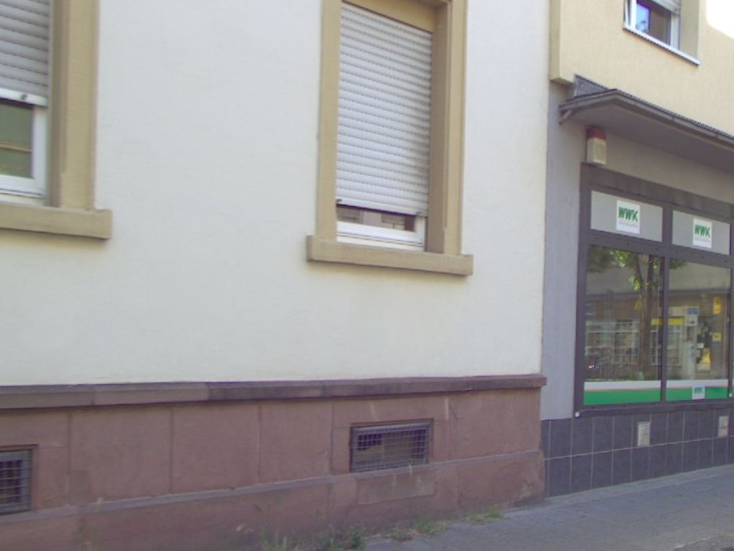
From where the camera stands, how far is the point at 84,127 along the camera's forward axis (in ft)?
14.0

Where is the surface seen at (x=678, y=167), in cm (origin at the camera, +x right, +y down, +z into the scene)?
(318, -105, 830)

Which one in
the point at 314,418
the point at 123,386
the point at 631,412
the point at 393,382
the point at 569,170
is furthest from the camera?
the point at 631,412

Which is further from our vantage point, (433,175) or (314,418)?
(433,175)

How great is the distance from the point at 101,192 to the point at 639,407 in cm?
554

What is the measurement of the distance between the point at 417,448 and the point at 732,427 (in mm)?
4918

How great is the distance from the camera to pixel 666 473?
7.93 metres

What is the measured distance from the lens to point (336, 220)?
18.5 feet

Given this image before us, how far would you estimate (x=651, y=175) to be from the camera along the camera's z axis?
795 cm

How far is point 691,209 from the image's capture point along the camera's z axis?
8437 mm

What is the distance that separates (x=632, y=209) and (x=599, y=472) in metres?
2.44

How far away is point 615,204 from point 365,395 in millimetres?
3483

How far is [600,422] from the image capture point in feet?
23.8

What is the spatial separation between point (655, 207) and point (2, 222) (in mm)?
6167

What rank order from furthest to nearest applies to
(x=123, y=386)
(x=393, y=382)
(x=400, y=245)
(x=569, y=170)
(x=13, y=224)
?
(x=569, y=170)
(x=400, y=245)
(x=393, y=382)
(x=123, y=386)
(x=13, y=224)

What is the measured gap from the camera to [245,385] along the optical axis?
474 cm

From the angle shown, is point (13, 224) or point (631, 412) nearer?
point (13, 224)

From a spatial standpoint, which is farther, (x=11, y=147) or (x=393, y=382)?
(x=393, y=382)

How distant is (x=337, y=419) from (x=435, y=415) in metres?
0.92

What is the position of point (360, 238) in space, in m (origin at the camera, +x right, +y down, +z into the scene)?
(-0.05, -0.25, 5.77)

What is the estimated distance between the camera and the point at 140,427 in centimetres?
430

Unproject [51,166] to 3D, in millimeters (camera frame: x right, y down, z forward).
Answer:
(-1694, -558, 4304)

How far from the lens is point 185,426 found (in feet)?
14.7
